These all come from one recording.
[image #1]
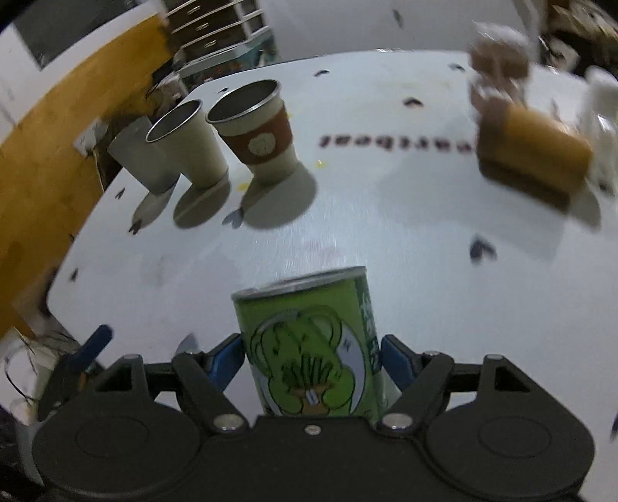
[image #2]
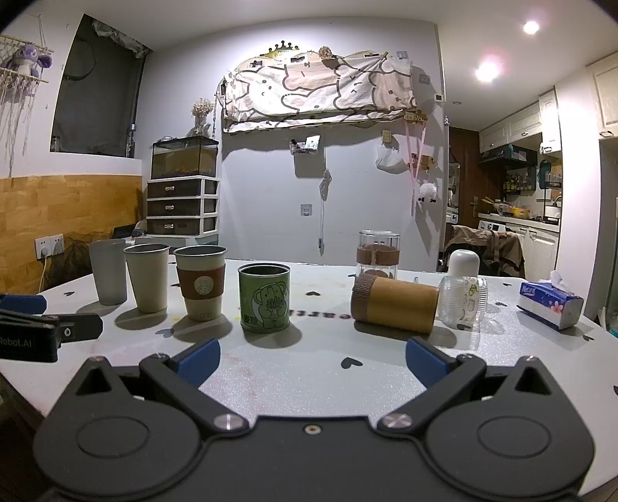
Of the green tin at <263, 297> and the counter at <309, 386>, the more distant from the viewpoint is the green tin.
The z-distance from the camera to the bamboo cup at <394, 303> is 38 cm.
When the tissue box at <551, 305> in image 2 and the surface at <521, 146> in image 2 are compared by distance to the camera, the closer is the tissue box at <551, 305> in image 2.
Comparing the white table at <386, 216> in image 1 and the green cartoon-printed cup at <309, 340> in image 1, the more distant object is the white table.
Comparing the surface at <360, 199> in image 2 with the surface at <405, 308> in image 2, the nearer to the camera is the surface at <405, 308> in image 2.
